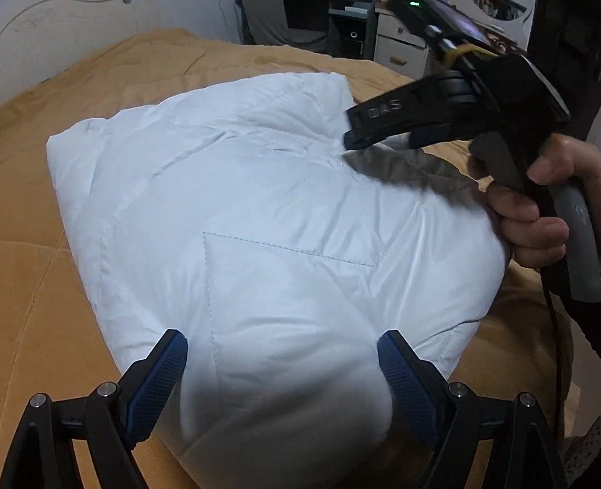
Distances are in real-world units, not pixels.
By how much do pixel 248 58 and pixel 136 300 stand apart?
81.3cm

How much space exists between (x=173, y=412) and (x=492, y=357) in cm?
22.8

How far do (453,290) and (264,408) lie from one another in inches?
4.53

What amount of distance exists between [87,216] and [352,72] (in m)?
0.61

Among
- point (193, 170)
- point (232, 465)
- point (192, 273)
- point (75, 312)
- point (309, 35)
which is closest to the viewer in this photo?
point (232, 465)

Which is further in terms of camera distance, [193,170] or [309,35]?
[309,35]

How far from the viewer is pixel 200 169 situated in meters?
0.16

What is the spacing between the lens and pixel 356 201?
16.0cm

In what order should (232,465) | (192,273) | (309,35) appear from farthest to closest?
1. (309,35)
2. (192,273)
3. (232,465)

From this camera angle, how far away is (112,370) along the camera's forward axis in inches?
6.86

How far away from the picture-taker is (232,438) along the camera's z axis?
0.291 ft

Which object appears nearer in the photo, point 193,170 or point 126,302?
point 126,302

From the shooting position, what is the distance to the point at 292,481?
81 millimetres

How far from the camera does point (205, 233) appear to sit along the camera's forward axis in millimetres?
131

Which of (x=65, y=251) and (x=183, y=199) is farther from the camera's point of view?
(x=65, y=251)

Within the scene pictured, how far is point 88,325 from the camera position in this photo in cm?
19.5

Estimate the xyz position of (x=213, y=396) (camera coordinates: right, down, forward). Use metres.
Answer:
(-0.036, 0.063, 0.097)

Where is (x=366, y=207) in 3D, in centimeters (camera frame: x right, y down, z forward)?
(3.9, -2.2, 15.9)

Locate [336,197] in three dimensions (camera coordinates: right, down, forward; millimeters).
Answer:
(21, -27, 158)

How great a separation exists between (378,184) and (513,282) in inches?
7.43

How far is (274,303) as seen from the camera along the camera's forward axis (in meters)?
0.11

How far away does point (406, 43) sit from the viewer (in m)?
1.11
